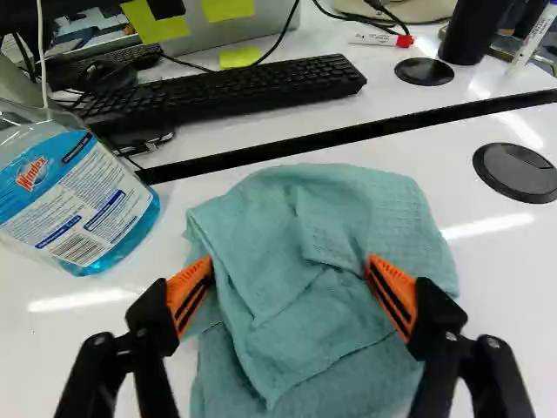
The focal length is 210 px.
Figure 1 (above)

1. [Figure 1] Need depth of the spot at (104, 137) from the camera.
11.9 inches.
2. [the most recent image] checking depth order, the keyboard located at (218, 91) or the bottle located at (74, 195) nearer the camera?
The bottle.
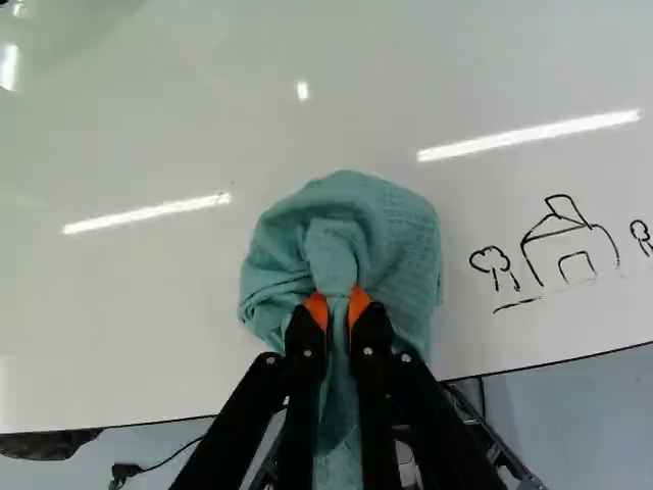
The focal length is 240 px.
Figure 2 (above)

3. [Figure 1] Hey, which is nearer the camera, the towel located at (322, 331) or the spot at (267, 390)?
The spot at (267, 390).
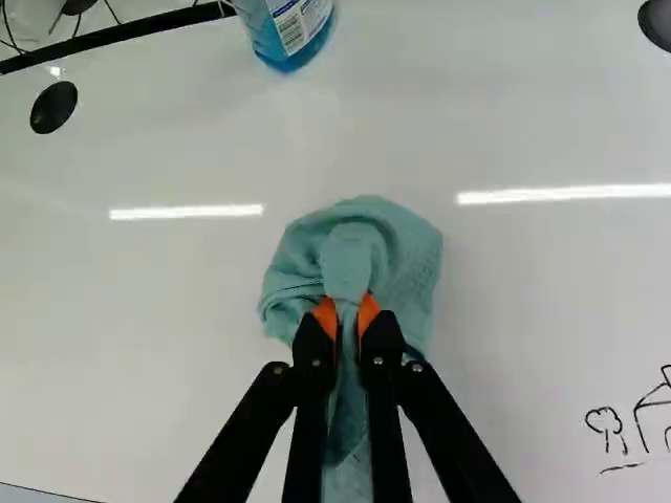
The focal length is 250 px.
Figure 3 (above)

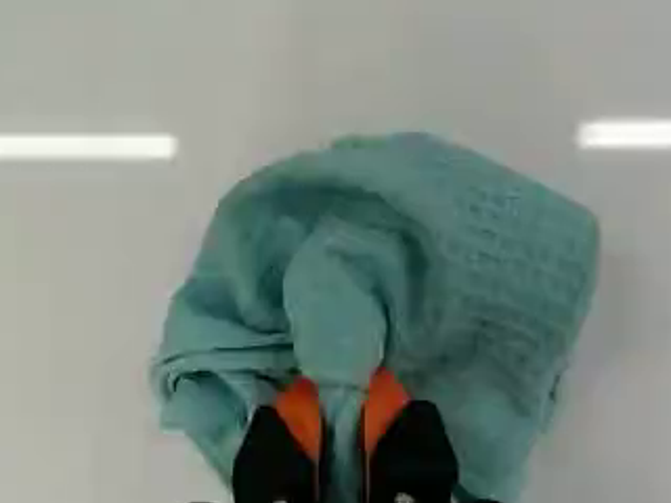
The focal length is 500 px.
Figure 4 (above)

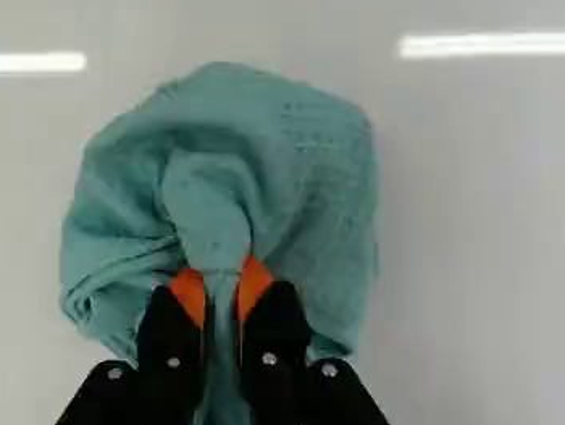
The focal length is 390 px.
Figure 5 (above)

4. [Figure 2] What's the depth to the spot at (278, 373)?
4.5 inches.
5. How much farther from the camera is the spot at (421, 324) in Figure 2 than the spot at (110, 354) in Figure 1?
2.8 inches.
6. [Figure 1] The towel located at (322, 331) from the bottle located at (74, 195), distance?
8.6 inches.
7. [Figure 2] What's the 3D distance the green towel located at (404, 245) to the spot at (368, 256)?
1.2 inches.
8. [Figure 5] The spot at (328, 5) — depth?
8.8 inches.
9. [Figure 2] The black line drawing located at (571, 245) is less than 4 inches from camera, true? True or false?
False.
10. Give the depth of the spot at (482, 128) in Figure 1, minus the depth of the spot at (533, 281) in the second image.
2.4 inches.
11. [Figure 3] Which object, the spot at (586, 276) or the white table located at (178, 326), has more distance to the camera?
The white table located at (178, 326).
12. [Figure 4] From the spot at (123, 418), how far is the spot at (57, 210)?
4.2 inches.
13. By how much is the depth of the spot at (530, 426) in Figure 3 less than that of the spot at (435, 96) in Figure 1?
3.3 inches.
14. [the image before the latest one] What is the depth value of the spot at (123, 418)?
9.1 inches.
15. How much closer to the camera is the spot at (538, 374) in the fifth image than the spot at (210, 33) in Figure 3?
4.5 inches.
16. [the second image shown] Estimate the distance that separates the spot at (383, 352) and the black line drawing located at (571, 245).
8.1 inches.
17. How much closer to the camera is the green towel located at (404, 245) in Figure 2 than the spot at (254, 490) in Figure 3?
2.4 inches.
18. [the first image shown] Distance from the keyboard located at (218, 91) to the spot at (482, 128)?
14.6 inches.
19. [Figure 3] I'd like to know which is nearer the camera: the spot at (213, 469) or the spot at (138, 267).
The spot at (213, 469).
